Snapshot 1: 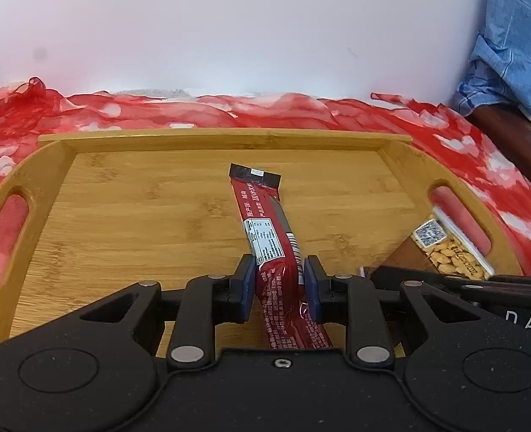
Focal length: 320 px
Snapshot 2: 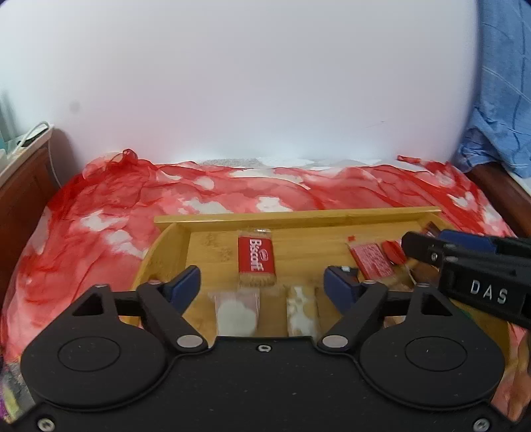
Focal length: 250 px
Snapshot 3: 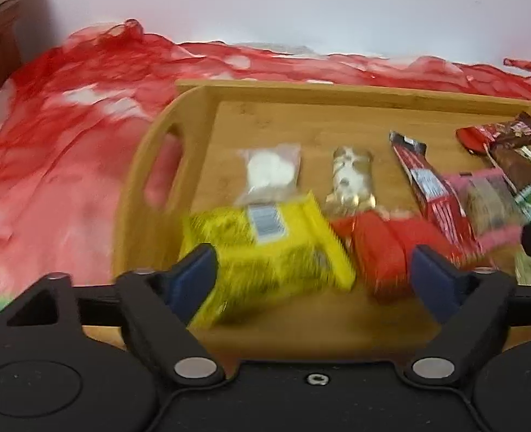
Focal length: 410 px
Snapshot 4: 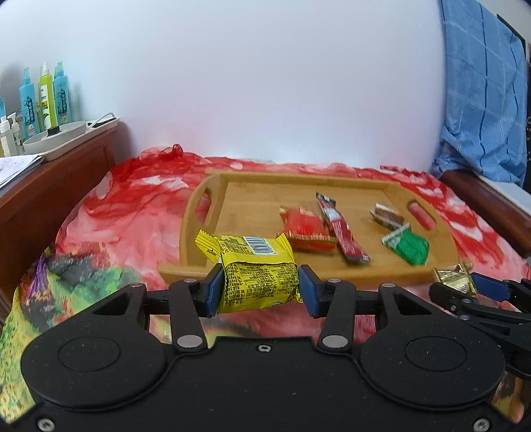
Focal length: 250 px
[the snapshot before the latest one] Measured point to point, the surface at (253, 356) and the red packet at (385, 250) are eight centimetres apart.
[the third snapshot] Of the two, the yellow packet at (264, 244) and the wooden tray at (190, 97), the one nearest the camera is the yellow packet.
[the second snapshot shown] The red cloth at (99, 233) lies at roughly twenty-nine centimetres from the camera.
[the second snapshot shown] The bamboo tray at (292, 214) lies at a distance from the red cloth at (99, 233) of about twenty-six centimetres.
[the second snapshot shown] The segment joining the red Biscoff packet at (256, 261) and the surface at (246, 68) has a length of thirty-two centimetres.
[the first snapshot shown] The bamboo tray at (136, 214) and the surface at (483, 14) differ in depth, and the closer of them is the bamboo tray at (136, 214).
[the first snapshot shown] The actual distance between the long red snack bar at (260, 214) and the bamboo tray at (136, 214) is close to ten centimetres.
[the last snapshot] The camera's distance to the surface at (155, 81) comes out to fifty-four centimetres.
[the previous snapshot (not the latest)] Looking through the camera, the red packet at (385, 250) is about nineteen centimetres away.
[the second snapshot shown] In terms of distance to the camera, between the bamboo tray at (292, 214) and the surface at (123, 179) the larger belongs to the surface at (123, 179).
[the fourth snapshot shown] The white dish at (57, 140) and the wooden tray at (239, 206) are thirty-nine centimetres apart.
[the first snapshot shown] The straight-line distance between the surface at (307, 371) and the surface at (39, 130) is thirty-nine centimetres.
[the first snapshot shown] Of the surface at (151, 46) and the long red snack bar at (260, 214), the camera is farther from the surface at (151, 46).
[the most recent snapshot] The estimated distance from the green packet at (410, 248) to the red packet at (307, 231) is fourteen centimetres.
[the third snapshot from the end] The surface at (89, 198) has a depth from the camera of thirty-six centimetres.
